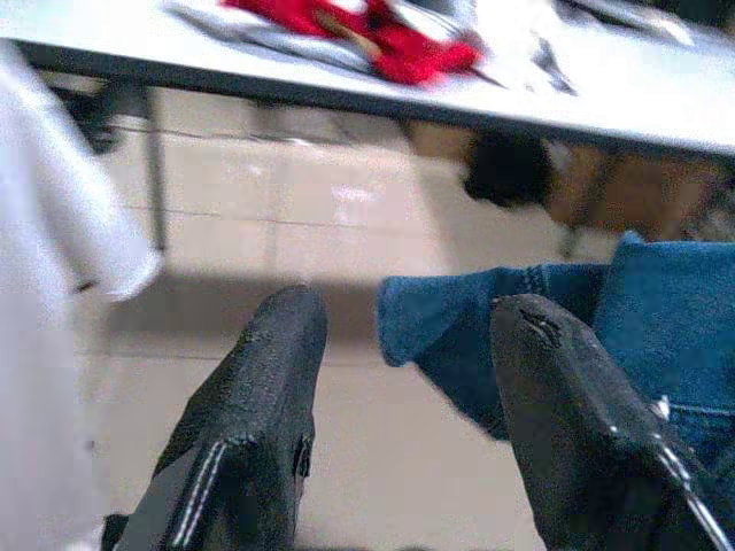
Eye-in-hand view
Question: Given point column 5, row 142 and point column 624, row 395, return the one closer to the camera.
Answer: Point column 624, row 395.

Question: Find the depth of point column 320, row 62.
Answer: ~42.8 centimeters.

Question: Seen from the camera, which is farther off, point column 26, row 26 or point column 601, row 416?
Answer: Point column 26, row 26.

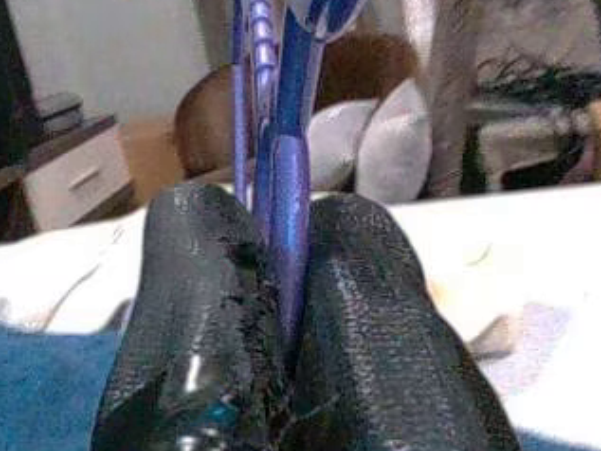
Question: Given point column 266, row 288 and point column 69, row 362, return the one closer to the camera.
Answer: Point column 266, row 288.

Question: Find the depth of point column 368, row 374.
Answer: ~6.5 centimeters.

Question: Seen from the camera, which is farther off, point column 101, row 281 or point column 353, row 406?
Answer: Point column 101, row 281.

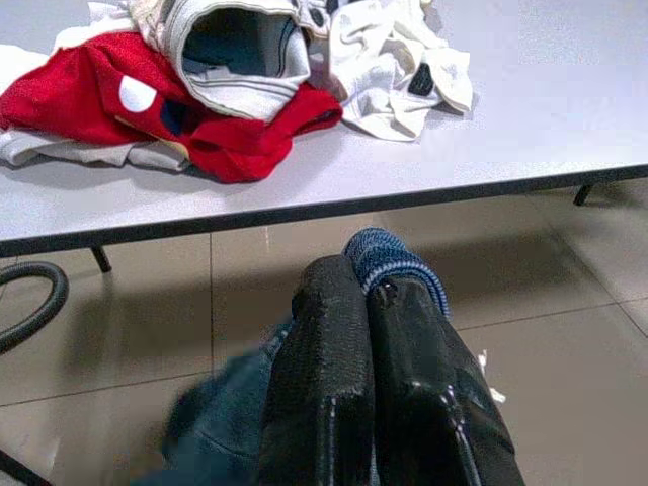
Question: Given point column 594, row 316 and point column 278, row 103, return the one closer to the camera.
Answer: Point column 278, row 103.

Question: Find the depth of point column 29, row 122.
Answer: ~28.5 centimeters.

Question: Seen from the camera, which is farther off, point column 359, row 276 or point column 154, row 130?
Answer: Point column 154, row 130.

